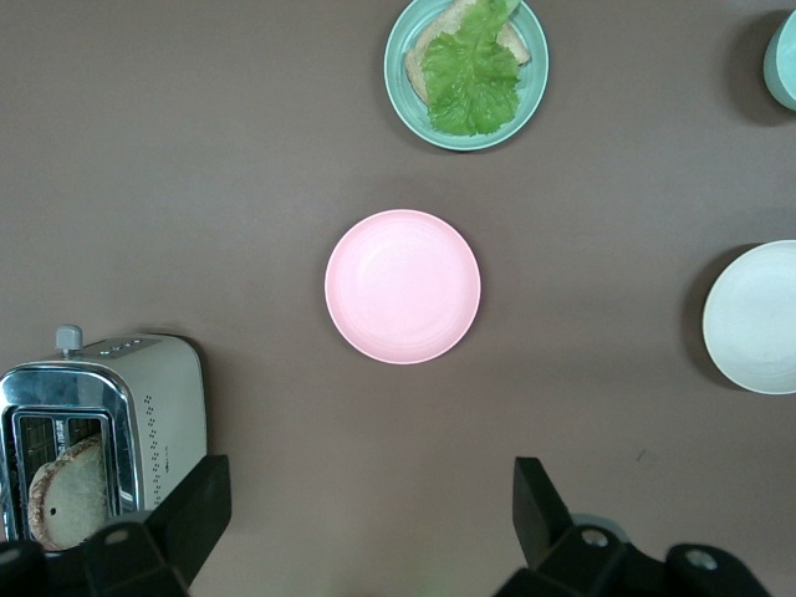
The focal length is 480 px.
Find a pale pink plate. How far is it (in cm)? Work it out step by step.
Location: (402, 270)
Endpoints: (325, 286), (479, 286)
Apparent span = 479 - 325 = 154 px
Actual span ≈ 19.9 cm
Depth = focal length · actual span / apparent span = 480 · 19.9 / 154 = 62.0 cm
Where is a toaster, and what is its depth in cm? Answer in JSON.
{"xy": [128, 391], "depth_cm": 49.9}
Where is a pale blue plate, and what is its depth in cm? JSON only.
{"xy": [407, 31], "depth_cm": 58.1}
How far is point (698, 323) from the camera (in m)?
0.627
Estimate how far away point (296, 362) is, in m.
0.655
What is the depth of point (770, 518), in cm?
65.8
